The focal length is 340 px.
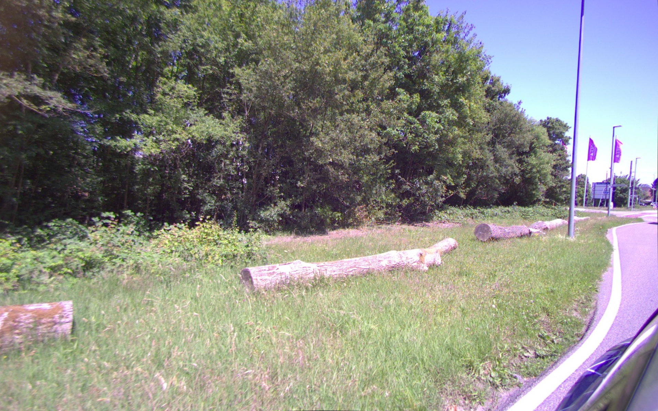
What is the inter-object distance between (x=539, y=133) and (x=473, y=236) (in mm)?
19175

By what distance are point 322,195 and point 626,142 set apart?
66.0 metres

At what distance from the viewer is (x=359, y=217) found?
12.8 m

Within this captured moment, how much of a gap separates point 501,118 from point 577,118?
12.2 metres

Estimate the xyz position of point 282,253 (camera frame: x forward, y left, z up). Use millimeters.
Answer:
(6962, 852, -1032)

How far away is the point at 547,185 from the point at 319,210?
920 inches

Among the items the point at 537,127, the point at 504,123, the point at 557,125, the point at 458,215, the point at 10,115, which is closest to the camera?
the point at 10,115

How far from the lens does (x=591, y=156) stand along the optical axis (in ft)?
190

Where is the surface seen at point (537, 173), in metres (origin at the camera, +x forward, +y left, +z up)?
(24.67, -15.46, 1.96)

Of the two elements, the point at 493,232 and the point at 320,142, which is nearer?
the point at 320,142

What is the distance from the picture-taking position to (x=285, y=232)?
11.5 m

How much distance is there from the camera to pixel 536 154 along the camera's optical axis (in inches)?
1014

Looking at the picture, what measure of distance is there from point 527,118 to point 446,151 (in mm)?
9450

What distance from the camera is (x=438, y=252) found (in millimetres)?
6934

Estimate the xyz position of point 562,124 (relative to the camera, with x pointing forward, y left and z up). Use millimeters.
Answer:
(31068, -21690, 6813)

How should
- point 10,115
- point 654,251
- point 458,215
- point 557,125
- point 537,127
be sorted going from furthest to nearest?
point 557,125 > point 537,127 > point 458,215 > point 654,251 > point 10,115

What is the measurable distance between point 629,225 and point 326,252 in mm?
24266

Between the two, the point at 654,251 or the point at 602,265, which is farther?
the point at 654,251

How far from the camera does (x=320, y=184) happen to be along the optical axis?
41.5 feet

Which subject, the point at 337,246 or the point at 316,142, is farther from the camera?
the point at 316,142

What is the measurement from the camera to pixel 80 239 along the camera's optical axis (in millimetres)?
7761

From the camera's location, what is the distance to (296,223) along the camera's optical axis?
37.4 feet

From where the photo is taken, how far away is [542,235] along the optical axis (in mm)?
11383
